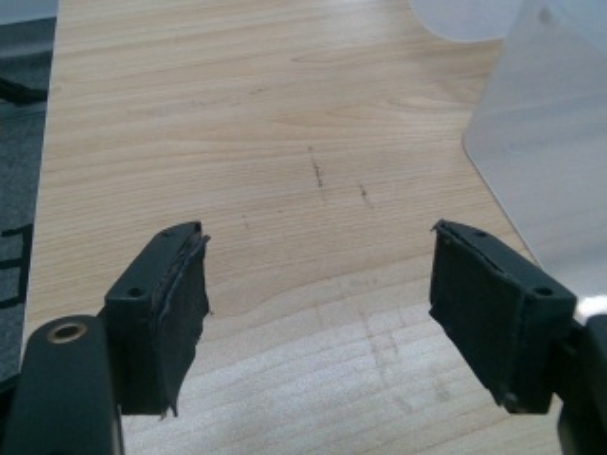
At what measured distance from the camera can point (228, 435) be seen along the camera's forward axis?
15.6cm

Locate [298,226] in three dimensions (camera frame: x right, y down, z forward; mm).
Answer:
(-3, 0, 208)

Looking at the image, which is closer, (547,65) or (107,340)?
(107,340)

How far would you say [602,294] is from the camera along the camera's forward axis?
0.190 meters

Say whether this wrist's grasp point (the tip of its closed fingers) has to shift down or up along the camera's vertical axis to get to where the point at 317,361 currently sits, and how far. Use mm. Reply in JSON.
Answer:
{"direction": "down", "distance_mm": 48}

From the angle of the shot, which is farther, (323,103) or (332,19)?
(332,19)

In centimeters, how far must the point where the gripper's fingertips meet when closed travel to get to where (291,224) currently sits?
9.5

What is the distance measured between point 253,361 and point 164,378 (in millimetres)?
103

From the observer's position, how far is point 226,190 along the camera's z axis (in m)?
0.218

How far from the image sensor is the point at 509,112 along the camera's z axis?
198 millimetres

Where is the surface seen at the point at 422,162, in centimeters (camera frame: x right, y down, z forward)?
(6.5, -3.6, 23.3)

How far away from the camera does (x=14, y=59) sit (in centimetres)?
118.7

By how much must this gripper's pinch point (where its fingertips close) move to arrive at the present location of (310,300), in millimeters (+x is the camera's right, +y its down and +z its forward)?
(0, 26, 73)

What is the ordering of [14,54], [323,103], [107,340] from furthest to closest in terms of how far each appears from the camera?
[14,54], [323,103], [107,340]

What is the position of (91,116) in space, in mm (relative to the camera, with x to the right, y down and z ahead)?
(-130, -68, 244)

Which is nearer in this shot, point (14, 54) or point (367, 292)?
point (367, 292)

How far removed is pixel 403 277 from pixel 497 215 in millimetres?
65

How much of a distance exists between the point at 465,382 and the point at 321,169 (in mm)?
124

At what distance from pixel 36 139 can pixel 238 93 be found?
990 mm

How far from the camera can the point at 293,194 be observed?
218 mm

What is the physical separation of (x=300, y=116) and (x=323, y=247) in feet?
0.299

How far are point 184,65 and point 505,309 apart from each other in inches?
10.18

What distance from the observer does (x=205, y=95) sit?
257 millimetres

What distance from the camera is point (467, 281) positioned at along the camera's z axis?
90 millimetres

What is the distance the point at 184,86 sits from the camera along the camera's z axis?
10.26 inches

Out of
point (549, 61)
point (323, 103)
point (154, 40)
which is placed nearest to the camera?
point (549, 61)

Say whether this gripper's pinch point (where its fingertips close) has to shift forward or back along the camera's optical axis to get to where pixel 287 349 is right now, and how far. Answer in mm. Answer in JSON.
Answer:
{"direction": "forward", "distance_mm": 60}
